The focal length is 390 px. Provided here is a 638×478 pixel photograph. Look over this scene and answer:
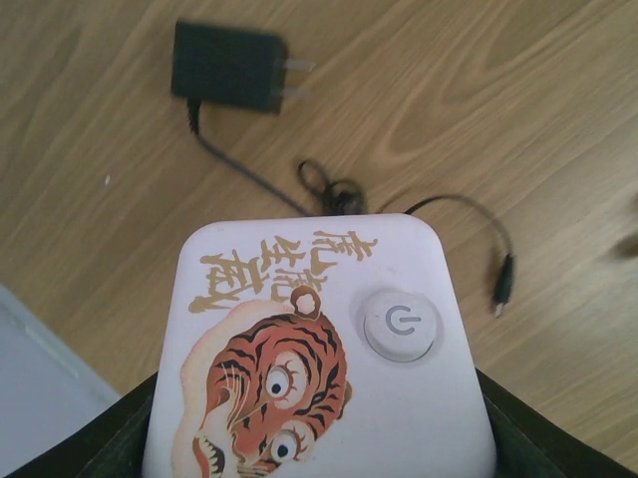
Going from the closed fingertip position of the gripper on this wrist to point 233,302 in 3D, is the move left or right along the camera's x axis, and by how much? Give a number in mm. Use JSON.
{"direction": "left", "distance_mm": 17}

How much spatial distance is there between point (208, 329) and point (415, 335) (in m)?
0.038

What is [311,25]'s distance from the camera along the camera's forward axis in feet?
0.630

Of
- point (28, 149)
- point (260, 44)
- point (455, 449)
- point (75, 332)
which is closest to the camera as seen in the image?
point (455, 449)

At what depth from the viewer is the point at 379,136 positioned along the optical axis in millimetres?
201

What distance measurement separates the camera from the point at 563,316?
21.2 cm

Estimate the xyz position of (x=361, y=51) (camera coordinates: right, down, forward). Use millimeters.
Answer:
(22, -95, 192)

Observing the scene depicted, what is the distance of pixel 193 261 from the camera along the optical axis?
0.081 m

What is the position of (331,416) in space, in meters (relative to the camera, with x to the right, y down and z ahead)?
(0.002, 0.029, 0.065)

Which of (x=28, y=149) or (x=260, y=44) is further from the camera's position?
(x=28, y=149)

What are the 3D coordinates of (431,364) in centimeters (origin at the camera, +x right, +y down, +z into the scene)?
(2.0, 2.2, 7.0)

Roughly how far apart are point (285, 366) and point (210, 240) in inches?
1.25

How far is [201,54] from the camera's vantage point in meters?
0.176

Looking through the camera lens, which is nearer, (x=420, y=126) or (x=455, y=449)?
(x=455, y=449)

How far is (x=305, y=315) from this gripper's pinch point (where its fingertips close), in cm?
3.0

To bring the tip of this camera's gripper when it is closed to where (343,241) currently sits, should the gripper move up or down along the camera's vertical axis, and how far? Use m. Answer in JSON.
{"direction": "up", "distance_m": 0.035}

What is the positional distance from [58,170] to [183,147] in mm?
79

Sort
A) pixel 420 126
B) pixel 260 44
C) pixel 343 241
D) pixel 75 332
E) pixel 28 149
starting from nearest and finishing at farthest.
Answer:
pixel 343 241, pixel 260 44, pixel 420 126, pixel 28 149, pixel 75 332

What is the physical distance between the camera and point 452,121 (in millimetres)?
195

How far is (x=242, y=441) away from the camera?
2.50 inches

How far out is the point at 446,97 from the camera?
193 millimetres

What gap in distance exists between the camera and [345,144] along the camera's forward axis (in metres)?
0.204

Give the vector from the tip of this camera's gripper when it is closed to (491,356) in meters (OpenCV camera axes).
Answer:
(0.099, 0.030, 0.127)

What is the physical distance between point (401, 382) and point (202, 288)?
4.1cm

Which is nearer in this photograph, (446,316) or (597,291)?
(446,316)

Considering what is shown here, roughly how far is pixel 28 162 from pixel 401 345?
0.823 feet
